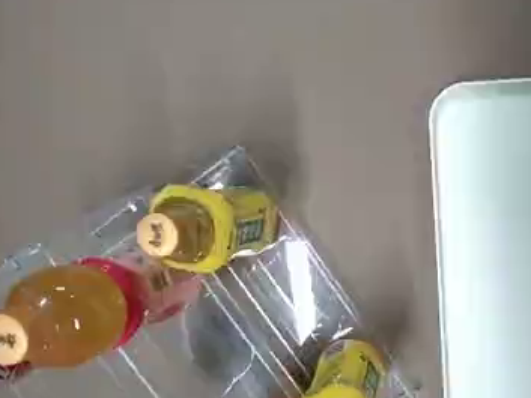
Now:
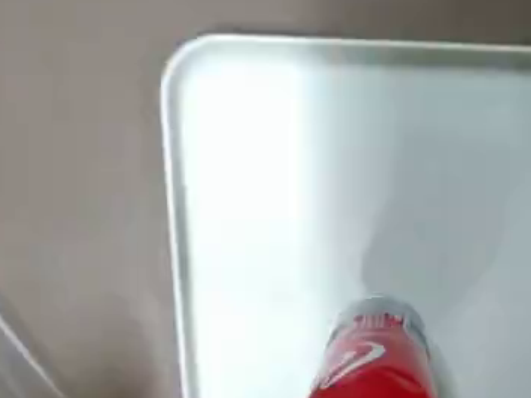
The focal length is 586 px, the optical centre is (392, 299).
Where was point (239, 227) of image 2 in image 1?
[470, 197]
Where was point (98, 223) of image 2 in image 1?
[385, 201]
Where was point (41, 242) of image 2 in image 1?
[351, 215]
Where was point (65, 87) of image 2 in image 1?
[369, 123]
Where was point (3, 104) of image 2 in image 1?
[335, 135]
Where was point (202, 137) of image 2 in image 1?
[447, 144]
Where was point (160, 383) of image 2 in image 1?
[420, 302]
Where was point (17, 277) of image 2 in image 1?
[336, 238]
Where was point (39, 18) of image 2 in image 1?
[357, 86]
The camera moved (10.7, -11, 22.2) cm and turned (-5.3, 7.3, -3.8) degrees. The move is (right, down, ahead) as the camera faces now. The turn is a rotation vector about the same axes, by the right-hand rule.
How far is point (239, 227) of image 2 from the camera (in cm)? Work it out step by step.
Match in image 1: (470, 197)
Lens distortion: small
Without the rotation = (470, 197) rotated by (5.3, -7.3, 3.8) degrees = (404, 144)
Shift in x = 404 − 239 = 165 px
Pixels from centre = 404 − 392 = 12 px
Depth = (focal length × move right − pixels from centre × move ahead) / shift = (586 × 10.7 − 12 × 22.2) / 165 = (6270.2 − 266.4) / 165 = 6003.8 / 165 = 36.4 cm
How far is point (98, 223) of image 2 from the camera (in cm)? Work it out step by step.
Match in image 1: (385, 201)
Lens distortion: small
Without the rotation = (385, 201) rotated by (5.3, -7.3, 3.8) degrees = (317, 140)
Shift in x = 317 − 98 = 219 px
Pixels from centre = 317 − 392 = -75 px
Depth = (focal length × move right − pixels from centre × move ahead) / shift = (586 × 10.7 − (-75) × 22.2) / 219 = (6270.2 − (-1665)) / 219 = 7935.2 / 219 = 36.2 cm
